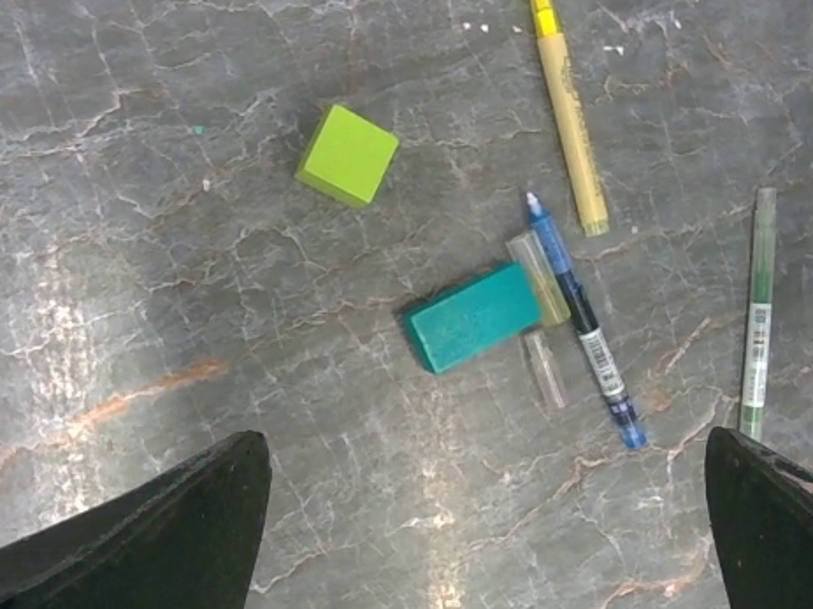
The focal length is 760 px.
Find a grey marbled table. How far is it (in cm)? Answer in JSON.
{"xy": [2, 278], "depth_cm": 24.4}
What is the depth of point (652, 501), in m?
0.35
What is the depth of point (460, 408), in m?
0.31
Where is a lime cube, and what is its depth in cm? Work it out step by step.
Pixel: (348, 155)
Opposite edges: (329, 195), (368, 121)
Size in the image = √((368 − 329)² + (195 − 121)²) = 84 px
True size ≈ 2.9 cm
Depth = focal length × true size / size in the image = 760 × 2.9 / 84 = 26.2 cm
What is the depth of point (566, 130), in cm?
30.3
